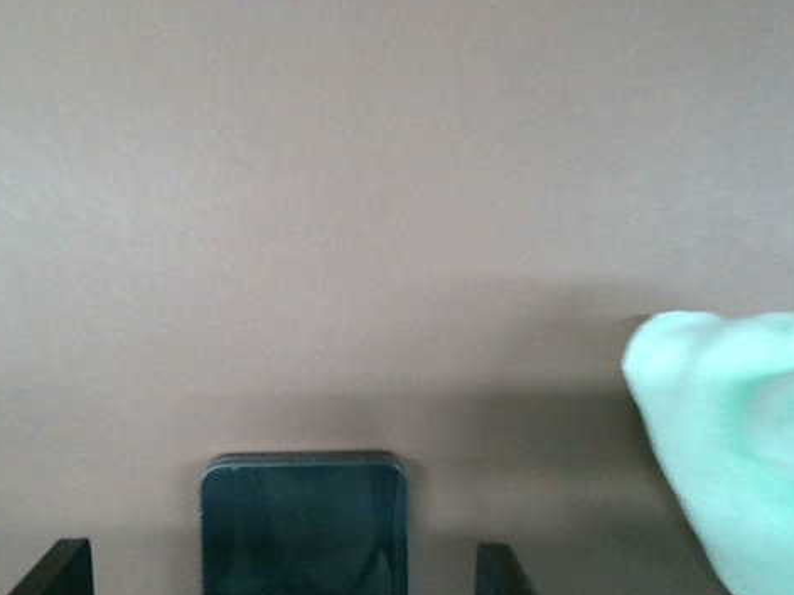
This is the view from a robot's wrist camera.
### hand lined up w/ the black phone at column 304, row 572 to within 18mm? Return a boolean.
false

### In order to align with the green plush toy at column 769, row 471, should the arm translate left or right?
right

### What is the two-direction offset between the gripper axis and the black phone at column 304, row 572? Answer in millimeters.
1mm right and 34mm down

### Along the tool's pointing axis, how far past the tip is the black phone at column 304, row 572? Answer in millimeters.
59mm

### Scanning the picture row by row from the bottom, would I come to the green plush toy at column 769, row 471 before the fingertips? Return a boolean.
false

